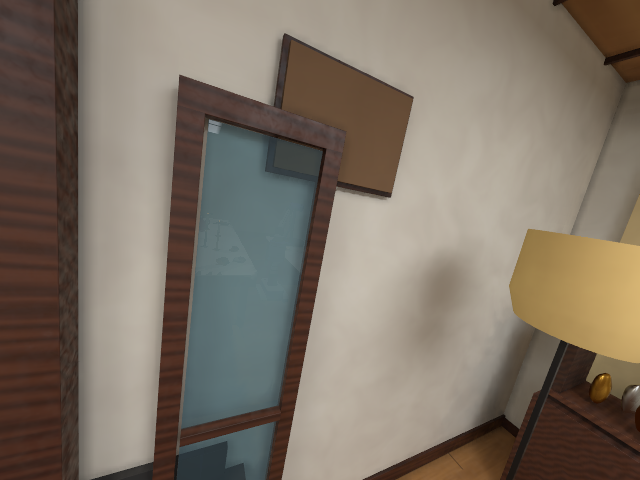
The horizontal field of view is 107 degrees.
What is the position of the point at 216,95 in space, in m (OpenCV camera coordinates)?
(-0.300, -0.419, 0.688)

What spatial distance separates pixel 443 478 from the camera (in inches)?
71.74

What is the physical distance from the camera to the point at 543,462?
1.60m

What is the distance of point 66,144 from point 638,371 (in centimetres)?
327.8

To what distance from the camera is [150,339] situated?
0.84m

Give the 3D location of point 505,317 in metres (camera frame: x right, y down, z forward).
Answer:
(1.513, 0.632, 1.936)

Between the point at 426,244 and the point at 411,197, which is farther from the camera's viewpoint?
the point at 426,244

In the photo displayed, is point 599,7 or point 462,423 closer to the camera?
point 599,7

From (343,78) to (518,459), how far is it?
1.71 metres

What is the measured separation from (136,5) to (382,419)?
220.3 cm

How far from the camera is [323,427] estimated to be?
4.350 ft

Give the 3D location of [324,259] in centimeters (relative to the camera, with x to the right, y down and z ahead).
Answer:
(2.0, 8.8, 106.9)

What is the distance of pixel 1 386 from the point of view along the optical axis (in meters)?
0.61

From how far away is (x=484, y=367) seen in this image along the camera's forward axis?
198.7 centimetres

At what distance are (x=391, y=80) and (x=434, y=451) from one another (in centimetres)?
262.7

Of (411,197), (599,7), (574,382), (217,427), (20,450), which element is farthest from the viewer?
(574,382)

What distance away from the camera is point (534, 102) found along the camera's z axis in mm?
1441

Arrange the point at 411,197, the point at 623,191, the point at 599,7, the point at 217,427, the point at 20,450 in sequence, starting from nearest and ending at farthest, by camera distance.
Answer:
the point at 20,450 < the point at 217,427 < the point at 411,197 < the point at 599,7 < the point at 623,191

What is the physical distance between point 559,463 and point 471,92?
92.62 inches

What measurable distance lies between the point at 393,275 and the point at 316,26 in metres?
1.12

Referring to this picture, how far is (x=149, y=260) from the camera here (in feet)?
2.57

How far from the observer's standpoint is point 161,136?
72.0cm

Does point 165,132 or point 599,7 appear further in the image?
point 599,7
